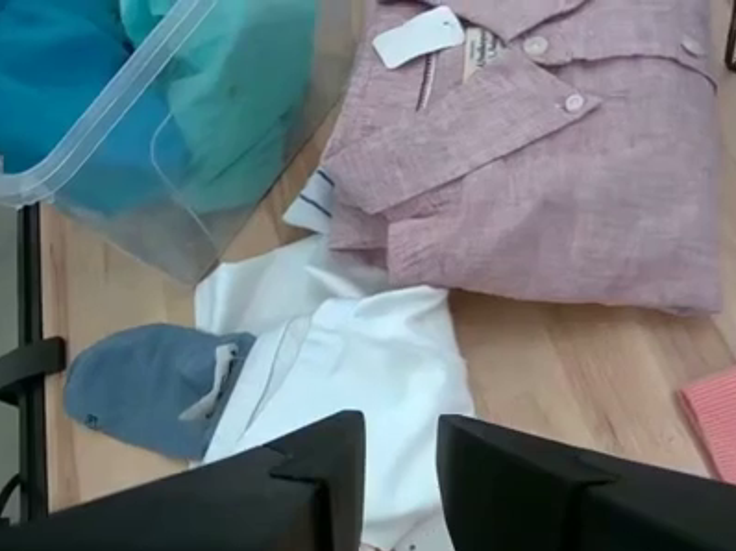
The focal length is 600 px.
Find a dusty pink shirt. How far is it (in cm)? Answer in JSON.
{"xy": [564, 167], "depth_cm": 29.3}
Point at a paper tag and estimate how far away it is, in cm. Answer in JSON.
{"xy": [420, 37], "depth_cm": 35.2}
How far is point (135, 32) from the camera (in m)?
0.355
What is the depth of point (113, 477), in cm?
37.1
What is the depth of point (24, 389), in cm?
41.5
